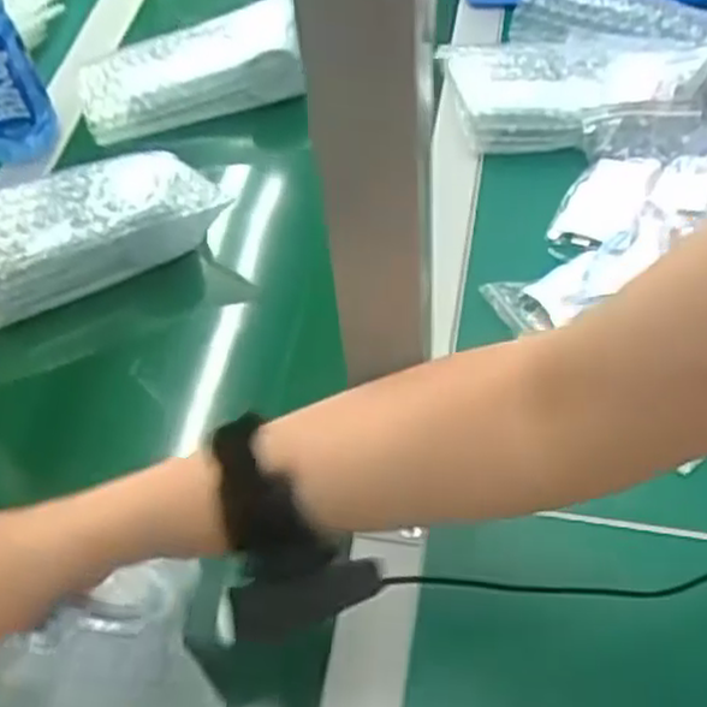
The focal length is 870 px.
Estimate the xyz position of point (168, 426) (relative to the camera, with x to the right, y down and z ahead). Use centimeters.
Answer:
(-15.1, 5.9, 71.7)

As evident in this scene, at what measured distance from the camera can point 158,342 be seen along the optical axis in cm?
68.8

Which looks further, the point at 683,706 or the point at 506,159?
the point at 506,159

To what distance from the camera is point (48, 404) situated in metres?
0.667

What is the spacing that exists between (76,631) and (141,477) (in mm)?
84

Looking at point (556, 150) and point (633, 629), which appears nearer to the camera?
point (633, 629)

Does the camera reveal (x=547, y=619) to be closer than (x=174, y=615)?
No

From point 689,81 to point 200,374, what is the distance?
0.435 meters

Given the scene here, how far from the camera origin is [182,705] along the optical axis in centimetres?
41.1

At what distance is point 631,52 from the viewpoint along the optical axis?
646mm

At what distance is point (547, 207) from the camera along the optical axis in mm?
709

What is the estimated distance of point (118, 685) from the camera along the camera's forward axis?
0.407m

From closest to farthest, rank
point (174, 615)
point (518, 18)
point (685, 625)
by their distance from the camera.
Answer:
point (174, 615)
point (685, 625)
point (518, 18)

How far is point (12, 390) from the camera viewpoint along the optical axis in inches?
25.63

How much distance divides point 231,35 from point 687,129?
36.7cm

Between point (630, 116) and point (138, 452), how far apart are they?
459mm

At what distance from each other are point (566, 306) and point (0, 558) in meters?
0.371

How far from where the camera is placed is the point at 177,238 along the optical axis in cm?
62.6

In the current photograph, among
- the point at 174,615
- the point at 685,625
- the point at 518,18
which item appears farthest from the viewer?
the point at 518,18

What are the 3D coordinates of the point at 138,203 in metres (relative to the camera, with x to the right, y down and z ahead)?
(-0.148, -0.103, 0.599)

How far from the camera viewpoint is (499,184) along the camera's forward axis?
69.1 centimetres

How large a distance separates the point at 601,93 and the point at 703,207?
13.8 cm

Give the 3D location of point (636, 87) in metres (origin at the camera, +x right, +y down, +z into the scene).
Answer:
(0.218, -0.205, 0.667)
